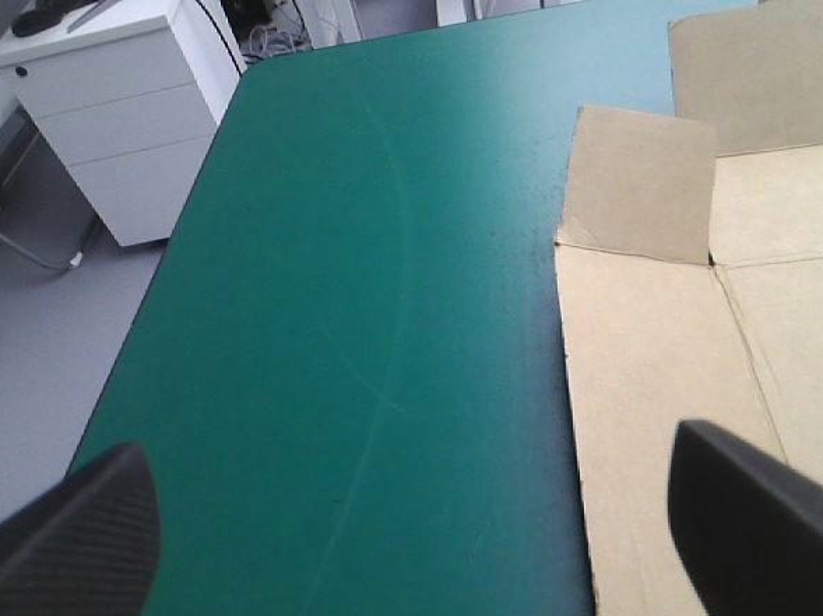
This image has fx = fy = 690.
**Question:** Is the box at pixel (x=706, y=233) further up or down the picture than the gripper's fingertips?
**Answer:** The box at pixel (x=706, y=233) is further up in the picture.

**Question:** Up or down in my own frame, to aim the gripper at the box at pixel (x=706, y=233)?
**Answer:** In the end effector's frame, the vertical direction toward the box at pixel (x=706, y=233) is down.

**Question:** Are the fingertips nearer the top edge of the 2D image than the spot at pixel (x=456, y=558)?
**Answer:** Yes.

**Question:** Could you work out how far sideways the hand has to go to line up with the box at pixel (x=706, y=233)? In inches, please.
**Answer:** With respect to the gripper tips, the lateral displacement of the box at pixel (x=706, y=233) is 7.4 inches right.

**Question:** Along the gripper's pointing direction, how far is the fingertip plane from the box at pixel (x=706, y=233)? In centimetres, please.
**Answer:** Projected onto the approach axis, the distance from the fingertips to the box at pixel (x=706, y=233) comes to 31.1 centimetres.

